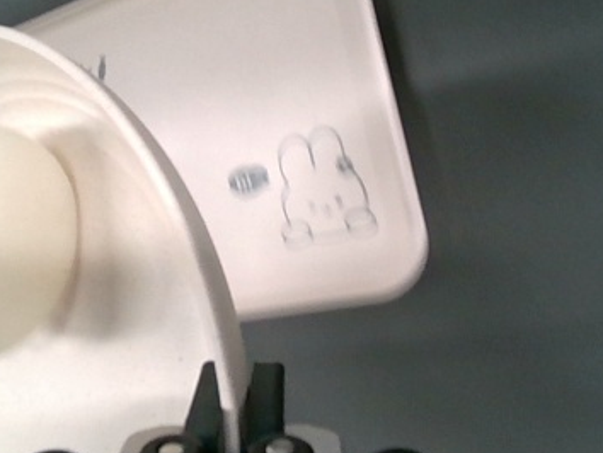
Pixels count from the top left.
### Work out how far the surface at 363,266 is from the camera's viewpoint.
38.2 cm

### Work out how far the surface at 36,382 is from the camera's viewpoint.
19.7 cm

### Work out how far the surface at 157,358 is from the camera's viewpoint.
17.6 cm

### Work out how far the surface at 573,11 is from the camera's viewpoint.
32.3 cm

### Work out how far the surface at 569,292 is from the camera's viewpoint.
34.7 cm

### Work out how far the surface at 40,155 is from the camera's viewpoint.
18.1 cm

